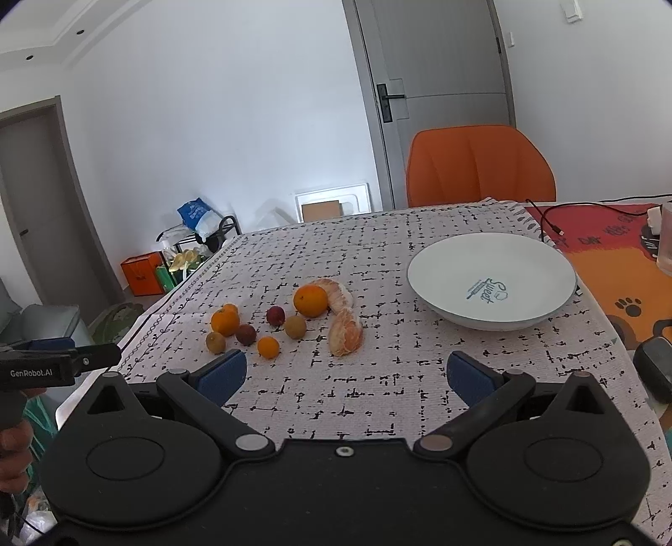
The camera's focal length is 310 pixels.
(1) Guess how far point (x=321, y=79) is from the lens. Answer in a sentence.
Solution: That's 156 centimetres.
(2) Which is at a greater distance from the camera, point (x=489, y=107) or point (x=434, y=426)? Answer in a sentence.
Solution: Point (x=489, y=107) is more distant.
(3) How far does the camera sit from point (x=368, y=128)? Tell me briefly.
Solution: 168 centimetres, roughly.
